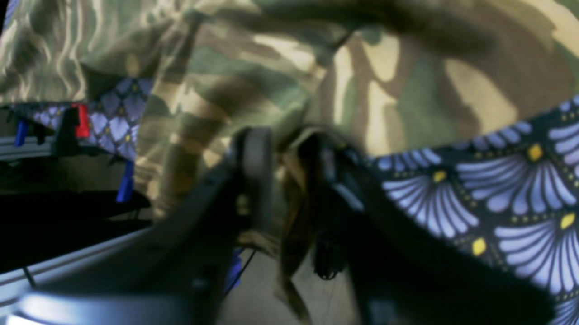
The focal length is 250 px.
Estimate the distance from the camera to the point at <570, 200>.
7.1 cm

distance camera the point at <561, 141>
7.0 cm

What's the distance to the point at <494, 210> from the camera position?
7.9 cm

